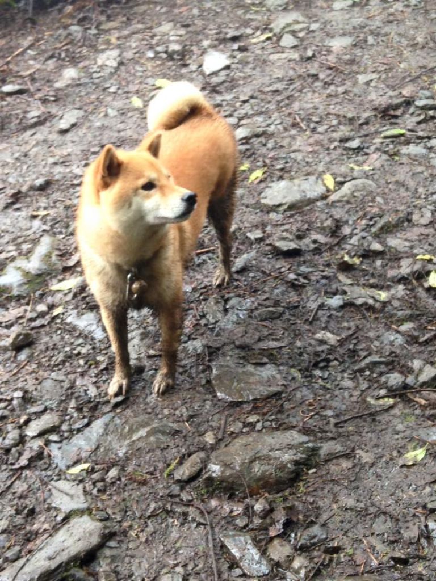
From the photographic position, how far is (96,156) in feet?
19.9

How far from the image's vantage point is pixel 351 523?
121 inches

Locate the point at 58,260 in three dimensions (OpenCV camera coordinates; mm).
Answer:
(-1151, -215, 5004)

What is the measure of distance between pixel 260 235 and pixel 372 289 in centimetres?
101

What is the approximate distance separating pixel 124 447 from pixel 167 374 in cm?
53

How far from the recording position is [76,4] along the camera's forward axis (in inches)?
320

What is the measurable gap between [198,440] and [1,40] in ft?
19.8

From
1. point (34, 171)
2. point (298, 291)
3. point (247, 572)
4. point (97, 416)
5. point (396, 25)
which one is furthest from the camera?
point (396, 25)

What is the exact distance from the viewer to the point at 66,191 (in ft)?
18.8

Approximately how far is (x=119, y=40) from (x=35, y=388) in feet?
16.3

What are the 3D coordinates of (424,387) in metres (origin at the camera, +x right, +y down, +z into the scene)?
(1.12, 0.52, 3.73)

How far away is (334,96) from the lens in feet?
21.5

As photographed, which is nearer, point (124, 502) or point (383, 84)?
point (124, 502)

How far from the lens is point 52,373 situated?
409cm

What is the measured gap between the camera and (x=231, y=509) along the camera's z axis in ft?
10.6

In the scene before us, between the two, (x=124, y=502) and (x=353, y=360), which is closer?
(x=124, y=502)

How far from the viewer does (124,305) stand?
3.68 metres

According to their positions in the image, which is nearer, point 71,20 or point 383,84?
point 383,84

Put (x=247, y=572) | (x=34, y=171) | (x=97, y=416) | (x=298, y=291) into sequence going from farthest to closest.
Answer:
(x=34, y=171) > (x=298, y=291) > (x=97, y=416) > (x=247, y=572)

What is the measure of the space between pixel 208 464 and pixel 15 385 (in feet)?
4.32

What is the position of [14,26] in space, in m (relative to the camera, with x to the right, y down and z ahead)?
(-2.35, -3.05, 7.98)

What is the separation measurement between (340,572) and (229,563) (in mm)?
470

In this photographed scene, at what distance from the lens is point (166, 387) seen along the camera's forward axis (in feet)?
12.8
